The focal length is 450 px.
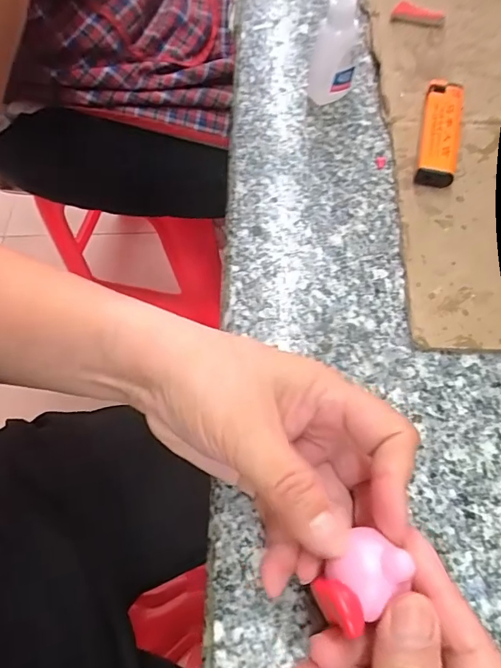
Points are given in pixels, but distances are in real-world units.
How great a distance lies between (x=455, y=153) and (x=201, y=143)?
303 mm

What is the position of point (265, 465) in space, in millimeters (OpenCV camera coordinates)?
(5, 47, 162)

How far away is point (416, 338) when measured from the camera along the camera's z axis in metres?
0.244

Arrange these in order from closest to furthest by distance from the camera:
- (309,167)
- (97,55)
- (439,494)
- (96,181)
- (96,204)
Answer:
(439,494) < (309,167) < (97,55) < (96,181) < (96,204)

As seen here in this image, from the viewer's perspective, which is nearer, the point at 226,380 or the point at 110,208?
the point at 226,380

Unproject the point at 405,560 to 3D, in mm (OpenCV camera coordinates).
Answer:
(51, 74, 147)

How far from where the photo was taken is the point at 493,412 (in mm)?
229

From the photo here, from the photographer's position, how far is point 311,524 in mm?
158

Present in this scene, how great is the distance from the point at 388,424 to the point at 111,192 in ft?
1.532

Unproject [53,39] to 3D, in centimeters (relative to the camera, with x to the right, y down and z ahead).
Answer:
(-18.8, -28.1, 42.9)

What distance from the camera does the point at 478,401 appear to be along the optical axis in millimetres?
231

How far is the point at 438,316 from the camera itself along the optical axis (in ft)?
0.808

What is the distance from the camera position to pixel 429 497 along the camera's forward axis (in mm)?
214

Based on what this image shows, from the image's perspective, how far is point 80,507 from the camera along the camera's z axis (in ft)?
1.153

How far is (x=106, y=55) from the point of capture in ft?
1.501

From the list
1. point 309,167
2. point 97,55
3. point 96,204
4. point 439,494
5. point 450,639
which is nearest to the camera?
point 450,639

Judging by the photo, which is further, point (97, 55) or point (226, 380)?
point (97, 55)

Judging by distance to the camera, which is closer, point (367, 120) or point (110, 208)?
point (367, 120)

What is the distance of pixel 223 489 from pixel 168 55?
1.553 ft

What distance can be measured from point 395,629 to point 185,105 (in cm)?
50.5

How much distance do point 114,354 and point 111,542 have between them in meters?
0.223

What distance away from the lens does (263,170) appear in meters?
0.299

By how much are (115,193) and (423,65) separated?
0.352 meters
